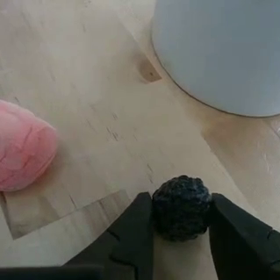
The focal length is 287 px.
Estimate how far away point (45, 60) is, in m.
0.139
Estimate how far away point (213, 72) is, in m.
0.127
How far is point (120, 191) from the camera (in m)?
0.115
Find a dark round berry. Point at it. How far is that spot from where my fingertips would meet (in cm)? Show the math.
Where the fingertips would meet: at (188, 206), depth ~ 10.9 cm
Dark round berry: at (182, 208), depth ~ 9.5 cm
Forward = object depth - fingertip depth = 9.5 - 10.9 = -1.4 cm
Right of the fingertips ~ -0.3 cm
Down from the fingertips ~ -0.2 cm
Total distance = sqrt(forward**2 + right**2 + down**2) = sqrt((-1.4)**2 + (-0.3)**2 + (-0.2)**2) = 1.4 cm
